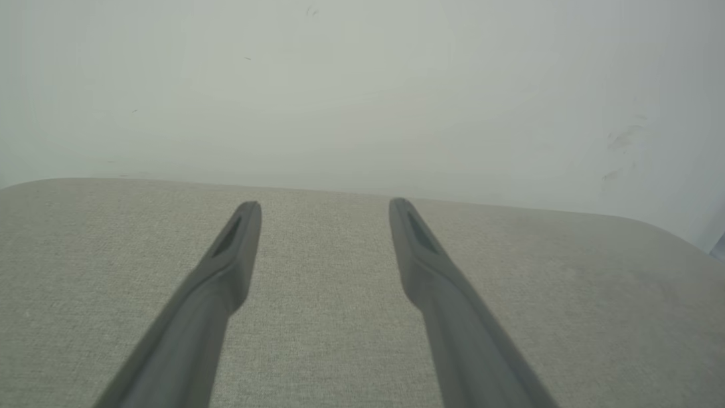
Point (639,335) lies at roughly 32.4 centimeters from the camera.
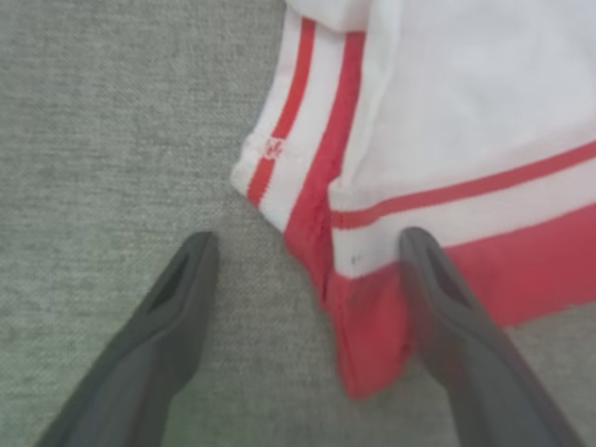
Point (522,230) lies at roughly 10.3 centimeters from the camera.
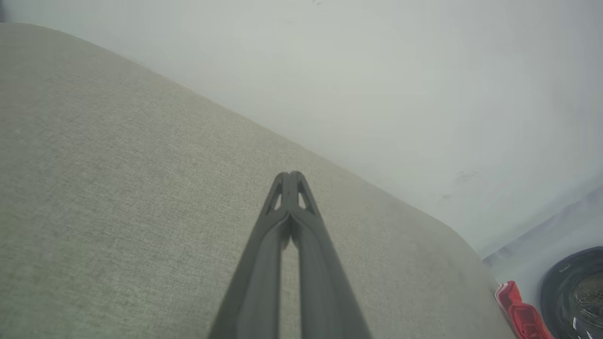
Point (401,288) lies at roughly 29.7 centimeters from the camera.
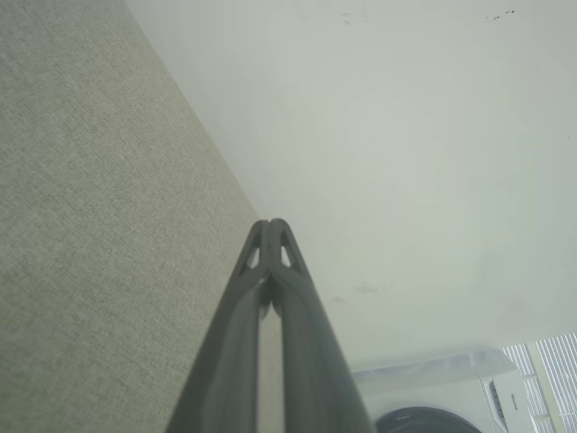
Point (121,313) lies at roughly 18.4 centimeters from the camera.
